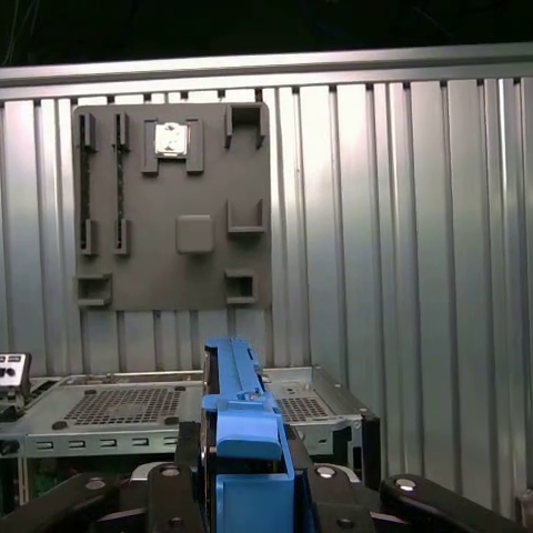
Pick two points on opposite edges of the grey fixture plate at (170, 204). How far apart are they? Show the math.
Physical span ≈ 21.7 cm
Edges: (170, 103), (175, 308)
Span in the image = √((175 − 170)² + (308 − 103)²) = 205 px
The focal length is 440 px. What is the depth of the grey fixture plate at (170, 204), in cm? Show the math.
Depth = focal length × physical span / span in the image = 440 × 21.7 / 205 = 46.6 cm
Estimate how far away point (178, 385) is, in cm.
40.7
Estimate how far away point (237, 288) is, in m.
0.445
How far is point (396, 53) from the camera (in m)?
0.468
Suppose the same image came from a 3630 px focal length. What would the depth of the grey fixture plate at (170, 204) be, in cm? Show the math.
Depth = focal length × physical span / span in the image = 3630 × 21.7 / 205 = 384.2 cm
